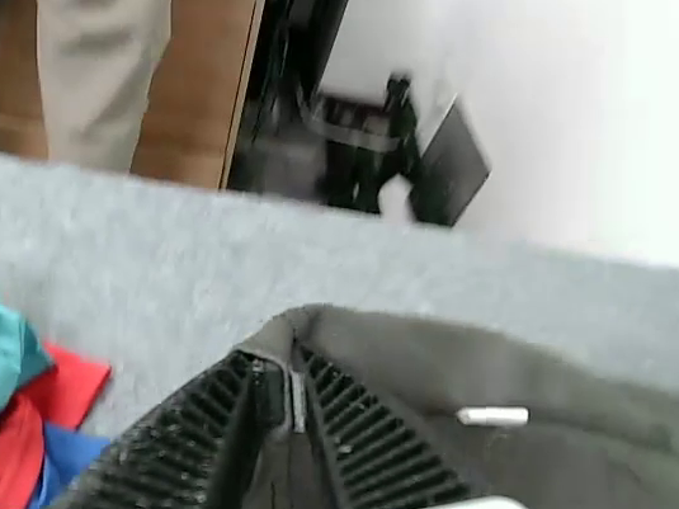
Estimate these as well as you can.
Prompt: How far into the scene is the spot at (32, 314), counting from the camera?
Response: 483 millimeters.

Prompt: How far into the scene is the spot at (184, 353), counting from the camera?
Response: 488 millimeters.

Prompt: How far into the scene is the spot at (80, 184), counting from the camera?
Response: 603 millimeters.

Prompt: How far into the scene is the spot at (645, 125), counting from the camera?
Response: 839 millimeters.

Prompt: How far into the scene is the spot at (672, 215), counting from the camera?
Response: 801 millimeters.

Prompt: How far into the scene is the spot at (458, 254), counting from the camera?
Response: 649 millimeters.

